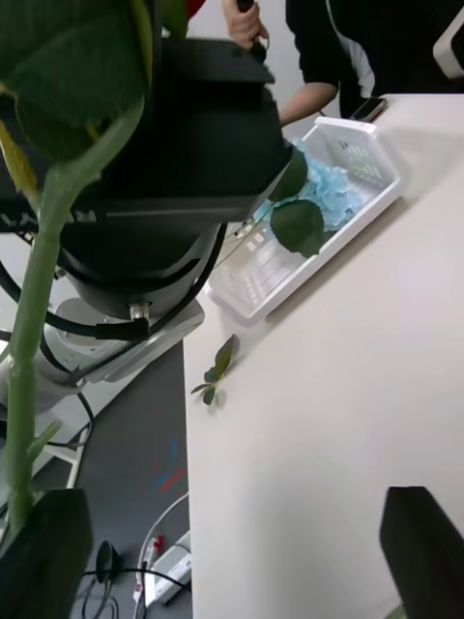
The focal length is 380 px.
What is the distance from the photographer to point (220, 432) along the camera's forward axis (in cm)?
59.1

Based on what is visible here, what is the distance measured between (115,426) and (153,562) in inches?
54.80

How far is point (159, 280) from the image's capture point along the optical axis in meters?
0.187

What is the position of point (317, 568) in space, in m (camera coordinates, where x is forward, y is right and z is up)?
(0.357, 0.086, -0.244)

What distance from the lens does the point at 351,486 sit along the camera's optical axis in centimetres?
38.1

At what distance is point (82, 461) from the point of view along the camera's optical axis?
9.760 ft

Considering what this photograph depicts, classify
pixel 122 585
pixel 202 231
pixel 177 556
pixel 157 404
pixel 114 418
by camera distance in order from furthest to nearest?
pixel 114 418
pixel 157 404
pixel 122 585
pixel 177 556
pixel 202 231

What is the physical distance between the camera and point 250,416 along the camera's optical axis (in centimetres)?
56.0

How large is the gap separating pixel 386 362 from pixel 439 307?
0.086 metres

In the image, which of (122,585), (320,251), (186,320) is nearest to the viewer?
(186,320)

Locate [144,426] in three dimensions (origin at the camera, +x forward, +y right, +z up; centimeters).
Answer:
(256.9, -55.9, -78.0)

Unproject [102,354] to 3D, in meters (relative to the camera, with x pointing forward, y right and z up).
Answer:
(0.300, -0.098, -0.034)

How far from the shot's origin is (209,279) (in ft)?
2.268

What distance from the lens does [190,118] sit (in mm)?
130

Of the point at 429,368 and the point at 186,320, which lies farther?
the point at 429,368

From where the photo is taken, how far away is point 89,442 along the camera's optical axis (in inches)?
122.69

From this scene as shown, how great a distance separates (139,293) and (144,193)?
0.075m

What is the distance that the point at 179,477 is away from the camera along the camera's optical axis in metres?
1.942

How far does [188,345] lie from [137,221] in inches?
29.28

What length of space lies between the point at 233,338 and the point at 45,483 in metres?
3.194

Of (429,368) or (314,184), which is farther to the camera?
(314,184)

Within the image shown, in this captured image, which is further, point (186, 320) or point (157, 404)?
point (157, 404)

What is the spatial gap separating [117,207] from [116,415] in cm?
314.3
